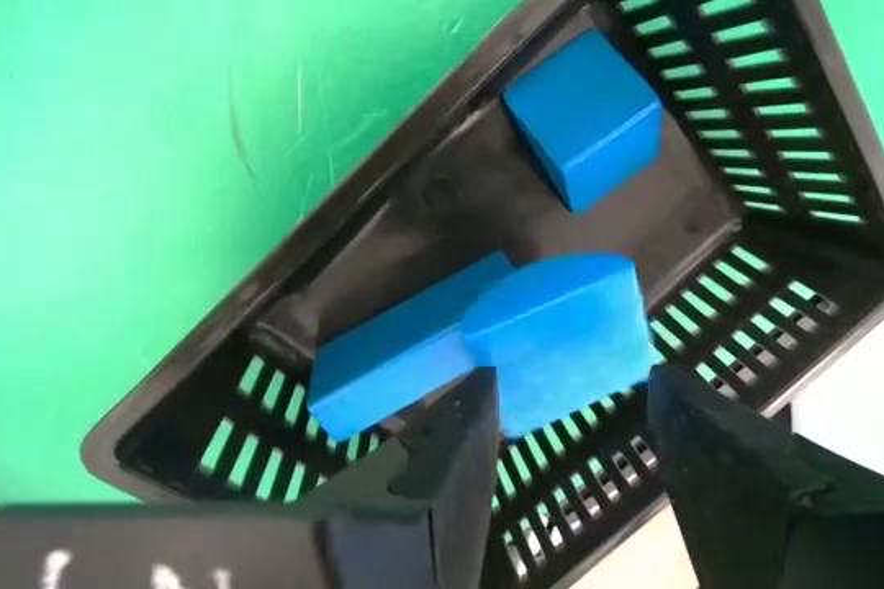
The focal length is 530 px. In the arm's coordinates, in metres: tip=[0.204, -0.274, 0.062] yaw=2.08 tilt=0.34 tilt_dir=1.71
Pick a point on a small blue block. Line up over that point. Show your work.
Small blue block: at (585, 107)
Spot straight below the gripper: (558, 372)
Gap right in the image ≈ 0.020 m
Gap up in the image ≈ 0.050 m
Image right, in the arm's axes = (cos(yaw), sin(yaw)) = (cos(2.08), sin(2.08)) = (-0.487, 0.873)
Image up, in the arm's axes = (-sin(yaw), cos(yaw)) = (-0.873, -0.487)
Move = gap right · image right + gap up · image up = 0.020 · (-0.487, 0.873) + 0.050 · (-0.873, -0.487) = (-0.053, -0.007) m
Target = tip + move = (0.204, -0.274) + (-0.053, -0.007) = (0.151, -0.281) m
Length of the move = √((-0.053)² + (-0.007)²) = 0.053 m
Lined up before moving (within 0.02 m)? 0.053 ≥ 0.02, so no
